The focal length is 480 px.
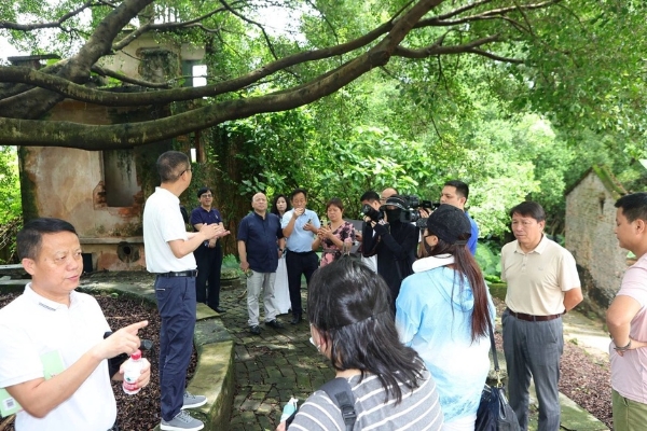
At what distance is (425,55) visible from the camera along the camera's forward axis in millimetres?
6551

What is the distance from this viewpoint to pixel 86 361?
5.79ft

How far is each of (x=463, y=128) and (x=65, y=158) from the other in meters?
9.02

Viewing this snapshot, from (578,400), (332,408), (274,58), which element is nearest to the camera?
(332,408)

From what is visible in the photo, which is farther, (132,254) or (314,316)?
(132,254)

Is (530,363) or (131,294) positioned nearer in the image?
(530,363)

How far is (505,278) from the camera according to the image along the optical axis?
395 cm

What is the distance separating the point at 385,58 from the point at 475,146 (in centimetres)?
1056

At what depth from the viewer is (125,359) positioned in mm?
2260

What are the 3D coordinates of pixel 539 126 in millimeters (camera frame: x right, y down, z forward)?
(7641, -3144, 16891)

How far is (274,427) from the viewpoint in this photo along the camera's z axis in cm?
400

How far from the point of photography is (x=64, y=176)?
9.47 meters

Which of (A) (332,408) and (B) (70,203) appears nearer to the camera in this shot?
(A) (332,408)

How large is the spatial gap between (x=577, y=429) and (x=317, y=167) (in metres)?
8.16

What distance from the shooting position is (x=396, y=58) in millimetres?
9273

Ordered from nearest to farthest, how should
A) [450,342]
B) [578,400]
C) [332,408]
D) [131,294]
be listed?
[332,408], [450,342], [578,400], [131,294]

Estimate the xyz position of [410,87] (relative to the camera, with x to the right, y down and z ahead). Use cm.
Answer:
(149, -219, 818)

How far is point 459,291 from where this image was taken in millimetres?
2314

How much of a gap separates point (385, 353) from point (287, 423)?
385mm

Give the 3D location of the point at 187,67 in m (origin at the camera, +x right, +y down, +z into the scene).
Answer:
(-3.74, -4.06, 13.10)

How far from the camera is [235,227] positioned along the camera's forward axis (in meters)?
11.3

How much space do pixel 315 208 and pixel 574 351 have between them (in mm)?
6218

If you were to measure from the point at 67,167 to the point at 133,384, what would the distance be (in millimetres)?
8792
